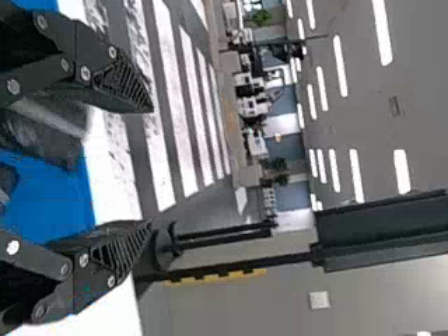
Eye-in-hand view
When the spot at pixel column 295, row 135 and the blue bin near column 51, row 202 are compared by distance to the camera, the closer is the blue bin near column 51, row 202.
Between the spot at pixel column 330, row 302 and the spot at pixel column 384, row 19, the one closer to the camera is the spot at pixel column 330, row 302.
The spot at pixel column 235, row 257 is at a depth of 2.5 m.
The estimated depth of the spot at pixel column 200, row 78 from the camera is 4.8 m.
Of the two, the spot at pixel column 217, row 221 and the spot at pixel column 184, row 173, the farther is the spot at pixel column 217, row 221.
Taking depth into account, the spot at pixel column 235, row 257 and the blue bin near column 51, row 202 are 2.3 m apart.
